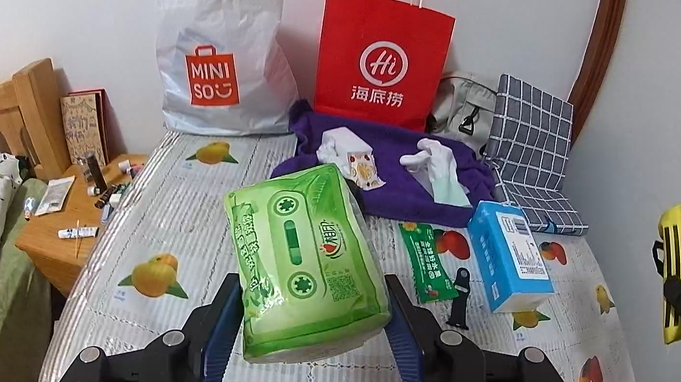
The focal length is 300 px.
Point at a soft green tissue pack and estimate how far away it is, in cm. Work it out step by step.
Location: (304, 256)
Endpoints: (241, 283), (374, 247)
Apparent size = √((374 - 241)² + (283 - 247)²) = 138 px
Actual size ≈ 5.1 cm
Distance = focal length · actual size / apparent size = 300 · 5.1 / 138 = 11.1 cm
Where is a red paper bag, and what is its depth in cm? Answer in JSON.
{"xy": [381, 58], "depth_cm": 46.3}
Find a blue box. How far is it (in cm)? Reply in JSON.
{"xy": [507, 256], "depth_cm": 32.1}
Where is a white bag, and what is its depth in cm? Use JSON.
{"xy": [219, 62], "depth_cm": 39.2}
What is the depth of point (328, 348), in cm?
10.4
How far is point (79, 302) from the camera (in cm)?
26.2
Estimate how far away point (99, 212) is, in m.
0.571
